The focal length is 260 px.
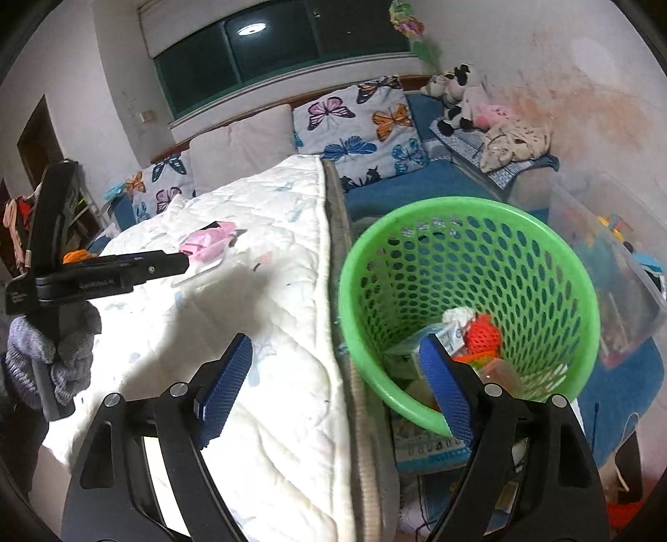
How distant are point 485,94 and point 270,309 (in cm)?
122.6

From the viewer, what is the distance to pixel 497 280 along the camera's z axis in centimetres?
31.7

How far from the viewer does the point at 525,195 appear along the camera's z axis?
653 millimetres

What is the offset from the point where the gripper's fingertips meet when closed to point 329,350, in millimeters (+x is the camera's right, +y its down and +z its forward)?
(-6, 27, 64)

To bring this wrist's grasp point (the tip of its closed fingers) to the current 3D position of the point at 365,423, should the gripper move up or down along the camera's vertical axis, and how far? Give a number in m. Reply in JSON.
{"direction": "down", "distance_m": 0.070}

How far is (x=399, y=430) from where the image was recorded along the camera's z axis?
1.083 ft

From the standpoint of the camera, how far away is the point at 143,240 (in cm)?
49.8

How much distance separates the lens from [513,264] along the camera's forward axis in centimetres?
28.2

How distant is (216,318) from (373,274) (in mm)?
176

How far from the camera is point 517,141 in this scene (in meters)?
0.607

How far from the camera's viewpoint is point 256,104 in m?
1.578

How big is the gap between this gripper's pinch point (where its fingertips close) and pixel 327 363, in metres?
0.068

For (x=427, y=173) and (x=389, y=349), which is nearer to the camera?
(x=389, y=349)

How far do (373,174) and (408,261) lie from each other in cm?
86.2

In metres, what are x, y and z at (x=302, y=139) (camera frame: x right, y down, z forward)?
(-0.147, -0.589, 1.054)

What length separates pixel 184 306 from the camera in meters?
0.279

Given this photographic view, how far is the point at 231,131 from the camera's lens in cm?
105.0

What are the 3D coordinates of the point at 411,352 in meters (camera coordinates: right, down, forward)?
(0.095, 0.104, 0.302)

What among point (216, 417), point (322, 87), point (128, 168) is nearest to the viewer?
point (216, 417)

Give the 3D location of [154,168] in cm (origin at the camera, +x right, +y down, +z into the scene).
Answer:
(-98.0, -54.5, 106.1)

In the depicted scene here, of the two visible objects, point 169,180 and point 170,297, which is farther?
point 169,180

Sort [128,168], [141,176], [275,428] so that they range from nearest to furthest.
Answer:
[275,428] < [141,176] < [128,168]

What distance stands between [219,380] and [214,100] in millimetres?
2194

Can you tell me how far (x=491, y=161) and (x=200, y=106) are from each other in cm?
209.7

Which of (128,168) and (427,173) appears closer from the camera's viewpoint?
(427,173)

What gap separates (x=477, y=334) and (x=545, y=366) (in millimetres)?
150

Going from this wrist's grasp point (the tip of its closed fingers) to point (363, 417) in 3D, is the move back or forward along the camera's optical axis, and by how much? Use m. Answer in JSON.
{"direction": "forward", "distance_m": 0.028}
